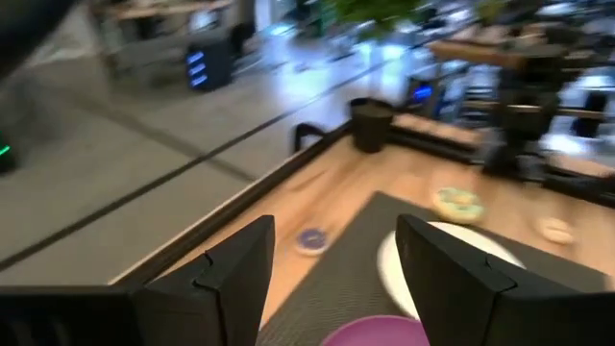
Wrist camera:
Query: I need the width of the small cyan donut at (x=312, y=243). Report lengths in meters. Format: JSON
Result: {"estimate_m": 0.046}
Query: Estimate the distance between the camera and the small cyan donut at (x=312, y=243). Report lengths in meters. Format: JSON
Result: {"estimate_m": 0.475}
